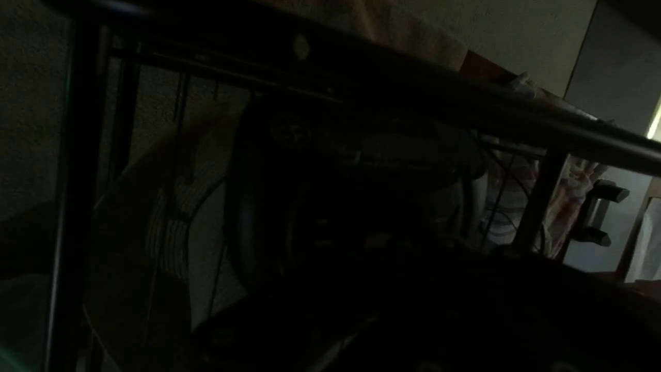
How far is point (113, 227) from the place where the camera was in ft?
1.060

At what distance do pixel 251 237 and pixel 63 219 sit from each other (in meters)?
0.083

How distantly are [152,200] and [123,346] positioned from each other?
0.131 meters

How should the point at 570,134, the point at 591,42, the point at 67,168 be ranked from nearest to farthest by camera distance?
the point at 570,134, the point at 67,168, the point at 591,42

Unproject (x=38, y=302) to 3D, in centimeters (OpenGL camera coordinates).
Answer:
(-30.4, -11.9, -39.1)

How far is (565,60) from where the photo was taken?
4.858 ft

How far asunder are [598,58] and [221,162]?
1.901m

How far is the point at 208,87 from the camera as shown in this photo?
0.446 metres

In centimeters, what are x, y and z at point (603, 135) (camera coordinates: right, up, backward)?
(10.4, 2.0, -14.6)

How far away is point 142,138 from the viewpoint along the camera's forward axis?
446 mm

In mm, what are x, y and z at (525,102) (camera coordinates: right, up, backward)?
(65, 29, -128)

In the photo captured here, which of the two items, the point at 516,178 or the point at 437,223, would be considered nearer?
the point at 437,223

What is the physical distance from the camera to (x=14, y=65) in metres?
0.384

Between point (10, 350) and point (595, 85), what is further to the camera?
point (595, 85)

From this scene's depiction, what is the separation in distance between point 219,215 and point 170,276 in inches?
3.84

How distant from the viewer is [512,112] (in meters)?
0.125

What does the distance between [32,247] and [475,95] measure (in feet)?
1.685

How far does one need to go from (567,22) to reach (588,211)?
991 millimetres

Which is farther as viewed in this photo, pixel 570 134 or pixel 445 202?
pixel 445 202

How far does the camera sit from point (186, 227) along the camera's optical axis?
33.9cm

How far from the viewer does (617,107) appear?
1803 millimetres

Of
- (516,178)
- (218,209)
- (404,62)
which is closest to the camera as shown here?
(404,62)

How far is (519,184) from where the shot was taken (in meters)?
0.625
